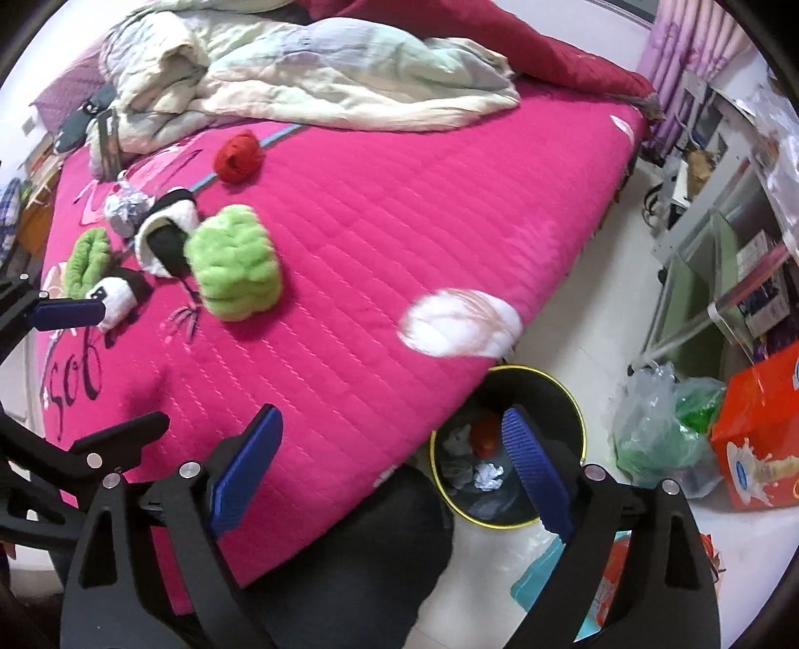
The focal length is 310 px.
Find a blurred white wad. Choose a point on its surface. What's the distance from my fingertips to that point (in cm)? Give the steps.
Where the fingertips would meet: pixel (396, 413), depth ≈ 12.9 cm
Blurred white wad: pixel (460, 325), depth ≈ 21.6 cm
Ahead = object depth - fingertip depth = 21.6 - 12.9 = 8.7 cm
Right of the fingertips ≈ 4.6 cm
Down from the fingertips ≈ -3.8 cm
Straight-line distance = sqrt(ahead^2 + right^2 + down^2) = sqrt(8.7^2 + 4.6^2 + (-3.8)^2) = 10.5 cm
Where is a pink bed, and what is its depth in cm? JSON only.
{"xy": [399, 209], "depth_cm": 24.2}
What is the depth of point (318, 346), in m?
0.199
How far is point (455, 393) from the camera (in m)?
0.222
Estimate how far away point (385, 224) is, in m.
0.236
